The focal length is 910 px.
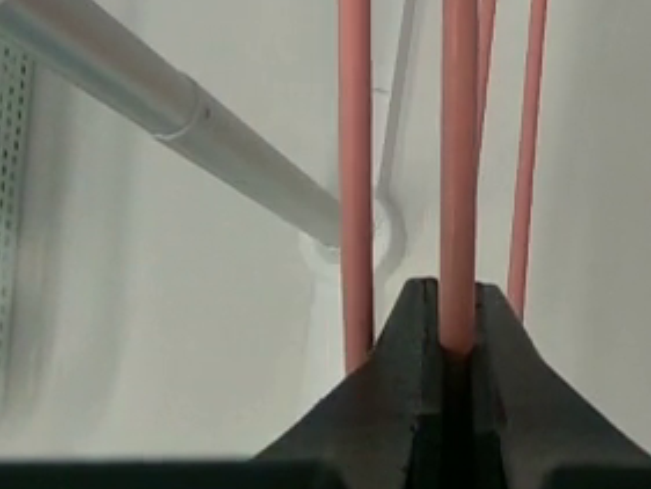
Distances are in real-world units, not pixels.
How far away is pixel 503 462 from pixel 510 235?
449 millimetres

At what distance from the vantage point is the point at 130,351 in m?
0.576

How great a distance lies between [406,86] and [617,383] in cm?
21.5

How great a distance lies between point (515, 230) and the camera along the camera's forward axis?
509 millimetres

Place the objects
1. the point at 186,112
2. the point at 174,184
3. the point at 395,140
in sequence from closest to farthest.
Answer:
the point at 186,112 < the point at 395,140 < the point at 174,184

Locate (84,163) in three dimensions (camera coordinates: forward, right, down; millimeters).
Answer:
(614, -153, -53)

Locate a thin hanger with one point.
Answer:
(455, 79)

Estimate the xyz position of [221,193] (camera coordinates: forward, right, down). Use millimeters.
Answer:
(579, -63, -32)

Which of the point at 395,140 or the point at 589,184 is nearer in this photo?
the point at 589,184

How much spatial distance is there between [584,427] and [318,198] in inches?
13.95

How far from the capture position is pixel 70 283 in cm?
59.9

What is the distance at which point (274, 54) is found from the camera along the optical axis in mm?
587

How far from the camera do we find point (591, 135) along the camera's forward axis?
1.675ft

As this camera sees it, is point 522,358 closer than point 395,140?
Yes

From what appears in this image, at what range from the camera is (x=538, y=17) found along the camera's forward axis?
528 millimetres

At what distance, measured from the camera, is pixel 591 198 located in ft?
1.653

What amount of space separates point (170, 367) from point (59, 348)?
0.248 ft

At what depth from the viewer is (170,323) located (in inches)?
22.52
